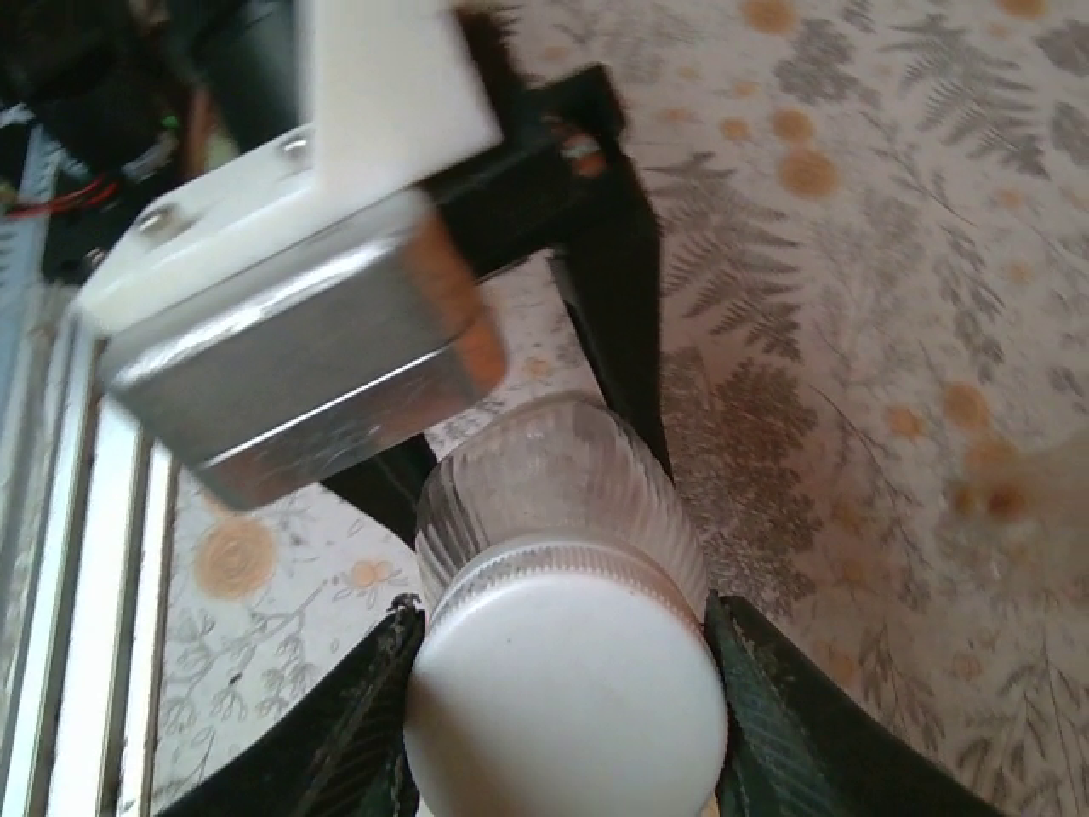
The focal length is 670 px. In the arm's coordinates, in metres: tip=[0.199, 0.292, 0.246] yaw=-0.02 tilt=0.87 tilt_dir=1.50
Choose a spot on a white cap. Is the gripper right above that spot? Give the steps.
White cap: at (567, 698)
Spot straight below the gripper: (560, 636)
Error right in the picture ~ 0.000 m
Error up in the picture ~ -0.009 m
Picture right, in the arm's axes = (cos(yaw), sin(yaw)) = (cos(-0.02), sin(-0.02)) = (1.000, -0.020)
Picture up, in the arm's axes = (-sin(yaw), cos(yaw)) = (0.020, 1.000)
Move = error right * picture right + error up * picture up = 0.000 * (1.000, -0.020) + (-0.009) * (0.020, 1.000) = (0.000, -0.009) m
New position = tip + move = (0.199, 0.292) + (0.000, -0.009) = (0.199, 0.283) m
Distance to move = sqrt(0.000**2 + (-0.009)**2) = 0.009 m
Lined up (within 0.02 m)? 0.009 < 0.02, so yes
